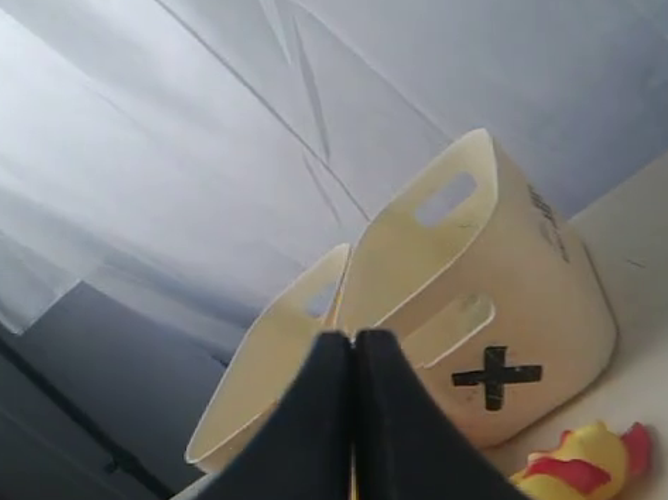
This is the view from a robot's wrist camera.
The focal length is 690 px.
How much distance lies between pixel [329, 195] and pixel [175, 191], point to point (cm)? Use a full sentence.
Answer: The distance of pixel [329, 195] from pixel [175, 191] is about 23.2 cm.
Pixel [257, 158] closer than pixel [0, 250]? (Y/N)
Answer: Y
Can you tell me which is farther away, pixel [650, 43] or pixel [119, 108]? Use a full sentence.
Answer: Out of pixel [650, 43] and pixel [119, 108], the one further from the camera is pixel [119, 108].
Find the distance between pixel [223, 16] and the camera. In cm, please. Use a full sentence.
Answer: As far as I can tell, pixel [223, 16] is 83.0 cm from the camera.
